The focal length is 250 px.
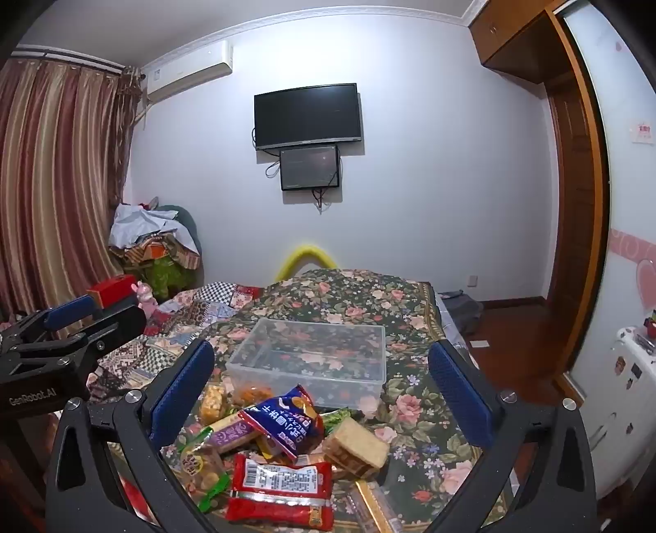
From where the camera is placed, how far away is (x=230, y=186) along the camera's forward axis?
5.703 feet

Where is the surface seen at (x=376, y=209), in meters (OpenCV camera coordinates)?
(0.386, -0.427, 1.676)

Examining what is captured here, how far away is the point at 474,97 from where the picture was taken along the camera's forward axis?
1.294 m

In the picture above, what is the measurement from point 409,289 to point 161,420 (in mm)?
894

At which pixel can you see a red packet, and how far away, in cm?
[281,488], 20.2 cm

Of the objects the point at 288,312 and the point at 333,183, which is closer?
the point at 288,312

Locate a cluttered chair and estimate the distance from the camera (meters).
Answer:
[160,245], 1.544 meters

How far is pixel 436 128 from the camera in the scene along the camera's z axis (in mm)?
1433

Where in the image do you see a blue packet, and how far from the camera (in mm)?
(286, 422), 284 mm

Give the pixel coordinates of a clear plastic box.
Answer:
[311, 352]

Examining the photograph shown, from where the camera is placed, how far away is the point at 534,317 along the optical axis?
5.100 feet

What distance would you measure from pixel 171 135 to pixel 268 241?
1297 millimetres

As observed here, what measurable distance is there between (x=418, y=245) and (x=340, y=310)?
44.99 inches

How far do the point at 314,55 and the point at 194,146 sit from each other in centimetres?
116.4

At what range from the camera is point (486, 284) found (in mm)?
1741

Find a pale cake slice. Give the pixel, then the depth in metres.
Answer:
[356, 449], 0.244 metres

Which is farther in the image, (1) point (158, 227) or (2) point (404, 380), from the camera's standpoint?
(1) point (158, 227)

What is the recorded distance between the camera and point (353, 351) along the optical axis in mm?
491

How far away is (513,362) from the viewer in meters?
1.148

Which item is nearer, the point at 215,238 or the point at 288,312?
the point at 288,312

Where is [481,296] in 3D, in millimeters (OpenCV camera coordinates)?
(1325, 201, 1778)

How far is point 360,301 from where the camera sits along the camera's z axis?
0.857 metres
